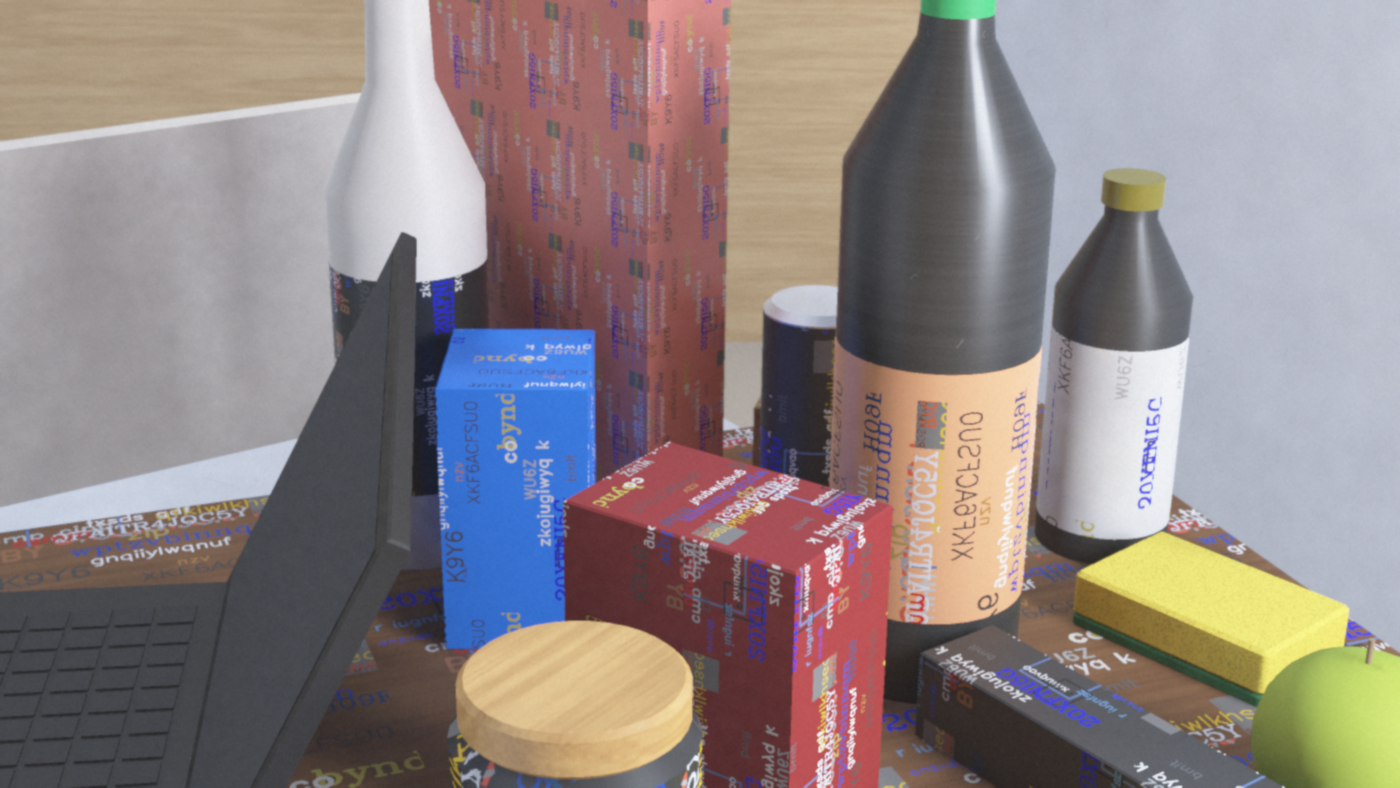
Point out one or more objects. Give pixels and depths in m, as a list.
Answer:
- box (510,474): 0.879 m

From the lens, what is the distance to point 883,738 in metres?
0.845

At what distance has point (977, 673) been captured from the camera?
81.6cm

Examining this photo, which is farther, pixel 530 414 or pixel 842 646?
pixel 530 414

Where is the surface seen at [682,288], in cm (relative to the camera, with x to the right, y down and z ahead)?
(-0.8, -5.0, 94.8)

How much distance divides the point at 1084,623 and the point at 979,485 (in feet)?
0.449

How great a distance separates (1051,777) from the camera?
78.2 centimetres

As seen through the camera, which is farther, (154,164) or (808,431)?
(154,164)

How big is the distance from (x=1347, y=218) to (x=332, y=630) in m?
0.741

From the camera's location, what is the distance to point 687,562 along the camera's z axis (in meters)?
0.667

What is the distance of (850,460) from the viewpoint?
850mm

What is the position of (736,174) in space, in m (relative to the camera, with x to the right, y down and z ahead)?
(0.062, -0.375, 3.397)

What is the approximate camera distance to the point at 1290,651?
2.864ft

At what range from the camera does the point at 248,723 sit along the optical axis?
69.9cm

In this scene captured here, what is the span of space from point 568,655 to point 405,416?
137 mm

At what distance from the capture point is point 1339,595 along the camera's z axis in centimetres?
121.2

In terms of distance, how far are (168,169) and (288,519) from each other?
16.80 inches

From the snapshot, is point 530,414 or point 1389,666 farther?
point 530,414
